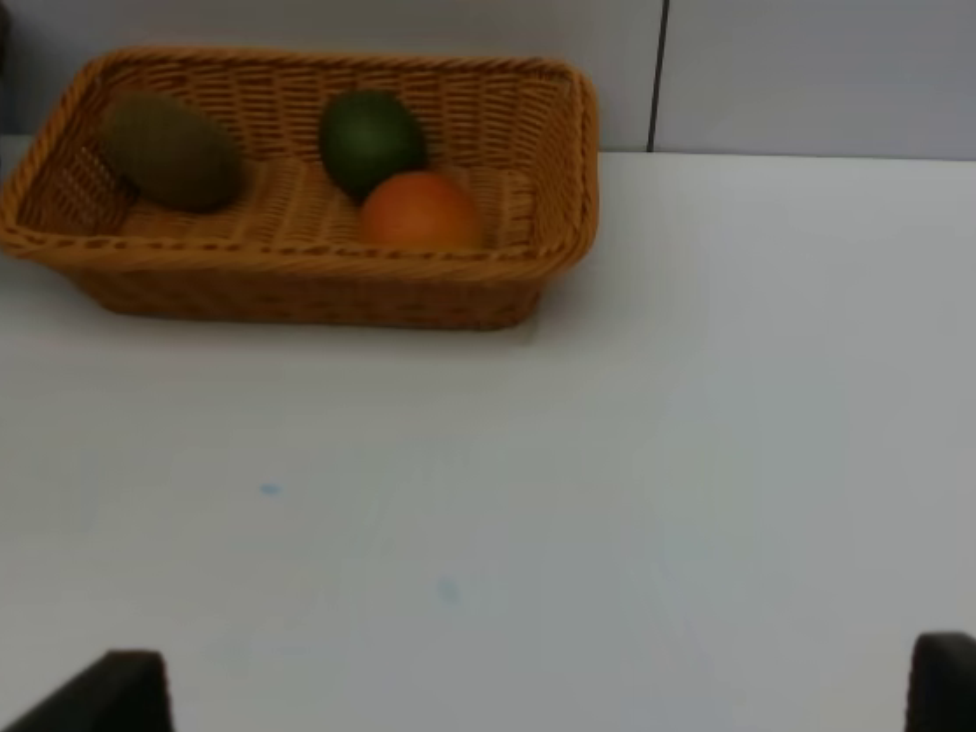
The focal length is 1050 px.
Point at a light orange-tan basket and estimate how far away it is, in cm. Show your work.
Location: (300, 263)
Opposite edges: (7, 177), (597, 197)
Size in pixels = √((597 − 7)² + (197 − 177)²) = 590 px
Actual size ≈ 29.7 cm
Distance from the camera = focal length × actual size / size in pixels = 1050 × 29.7 / 590 = 52.9 cm
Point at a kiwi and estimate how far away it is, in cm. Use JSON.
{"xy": [169, 153], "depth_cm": 57.6}
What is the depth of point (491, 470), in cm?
49.2
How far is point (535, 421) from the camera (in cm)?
51.4
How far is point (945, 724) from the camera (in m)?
0.104
